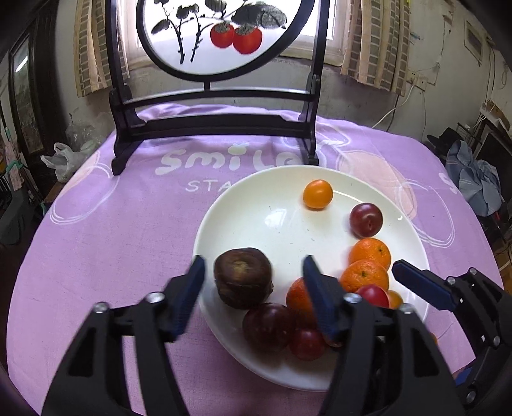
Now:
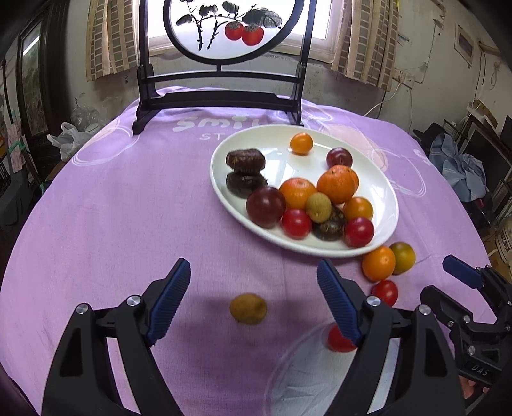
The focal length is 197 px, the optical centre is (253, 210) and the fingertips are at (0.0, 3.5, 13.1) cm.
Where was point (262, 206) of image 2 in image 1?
[264, 335]
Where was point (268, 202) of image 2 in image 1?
[272, 333]
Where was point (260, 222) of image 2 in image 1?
[262, 348]
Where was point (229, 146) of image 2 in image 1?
[223, 207]
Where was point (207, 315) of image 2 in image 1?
out of view
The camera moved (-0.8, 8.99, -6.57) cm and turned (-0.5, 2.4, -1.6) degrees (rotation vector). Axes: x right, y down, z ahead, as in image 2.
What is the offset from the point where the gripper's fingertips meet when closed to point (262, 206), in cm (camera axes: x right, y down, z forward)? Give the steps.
Same point in image 1: (264, 335)
Lens distortion: too large to triangulate
Depth ≈ 17.9 cm
Right of the camera = (x - centre x) * depth / focal length = (262 - 253) * 17.9 / 197 = 0.8 cm
Down from the camera = (y - centre y) * depth / focal length = (206 - 210) * 17.9 / 197 = -0.4 cm
Offset = (right, down, depth) - fingertips = (0.8, -0.4, 17.9) - (0.0, 3.5, 13.1) = (0.8, -3.9, 4.8) cm
Between the fingers? no
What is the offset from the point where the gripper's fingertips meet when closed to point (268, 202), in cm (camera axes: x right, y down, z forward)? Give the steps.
Same point in image 1: (272, 333)
Lens distortion: too large to triangulate
Depth ≈ 18.0 cm
Right of the camera = (x - centre x) * depth / focal length = (268 - 253) * 18.0 / 197 = 1.4 cm
Down from the camera = (y - centre y) * depth / focal length = (202 - 210) * 18.0 / 197 = -0.7 cm
Offset = (right, down, depth) - fingertips = (1.4, -0.7, 18.0) - (0.0, 3.5, 13.1) = (1.4, -4.2, 4.9) cm
Between the fingers? no
